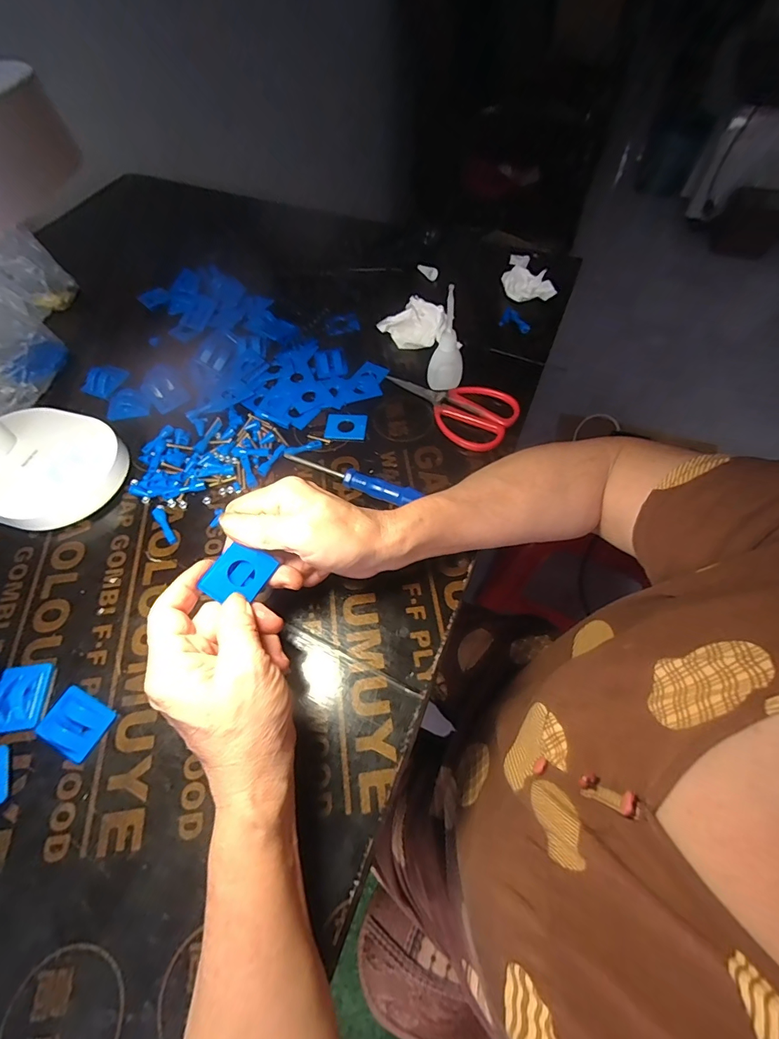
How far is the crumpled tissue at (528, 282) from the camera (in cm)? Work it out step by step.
Opposite edges: (501, 284), (553, 284)
Physical span ≈ 6.4 cm
Span in pixels = 553 - 501 = 52 px
Focal length ≈ 420 px
Depth = focal length × physical span / span in pixels = 420 × 6.4 / 52 = 51.7 cm
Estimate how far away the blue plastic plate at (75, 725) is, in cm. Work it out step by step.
Opposite edges: (95, 698), (55, 750)
Physical span ≈ 4.5 cm
Span in pixels = √((95 - 55)² + (750 - 698)²) = 66 px
Depth = focal length × physical span / span in pixels = 420 × 4.5 / 66 = 28.6 cm
